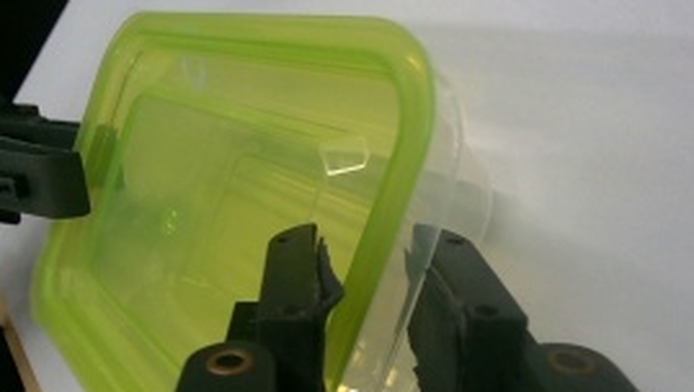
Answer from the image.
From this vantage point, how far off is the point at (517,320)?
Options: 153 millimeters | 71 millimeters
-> 71 millimeters
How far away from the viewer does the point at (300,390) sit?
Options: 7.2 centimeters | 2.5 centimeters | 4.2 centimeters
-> 7.2 centimeters
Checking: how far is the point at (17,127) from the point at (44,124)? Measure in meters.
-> 0.012 meters.
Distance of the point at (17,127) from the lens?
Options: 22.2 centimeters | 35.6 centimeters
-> 22.2 centimeters
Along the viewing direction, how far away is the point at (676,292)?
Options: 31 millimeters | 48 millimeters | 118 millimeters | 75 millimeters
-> 118 millimeters
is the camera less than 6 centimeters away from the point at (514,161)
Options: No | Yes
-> No
